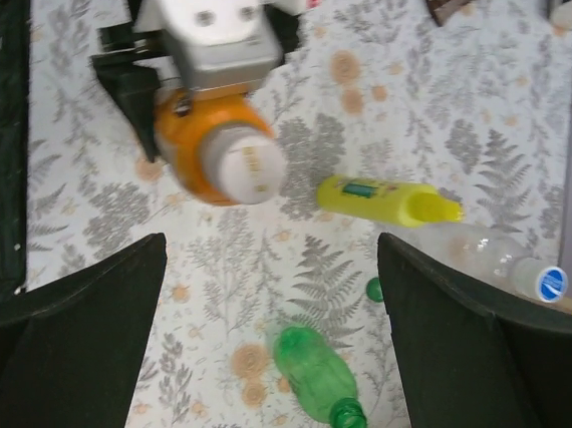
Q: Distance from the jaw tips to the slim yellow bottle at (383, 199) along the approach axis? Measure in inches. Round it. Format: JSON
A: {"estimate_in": 5}
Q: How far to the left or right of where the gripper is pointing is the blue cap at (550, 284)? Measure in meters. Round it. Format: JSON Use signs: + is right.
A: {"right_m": 0.21}
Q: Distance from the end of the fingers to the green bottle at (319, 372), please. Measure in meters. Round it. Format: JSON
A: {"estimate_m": 0.28}
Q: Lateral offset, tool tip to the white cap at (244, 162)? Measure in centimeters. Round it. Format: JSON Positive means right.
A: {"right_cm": -1}
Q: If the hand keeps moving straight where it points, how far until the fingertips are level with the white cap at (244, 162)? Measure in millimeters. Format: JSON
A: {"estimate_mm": 28}
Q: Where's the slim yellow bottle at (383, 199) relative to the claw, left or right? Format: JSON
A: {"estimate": "right"}
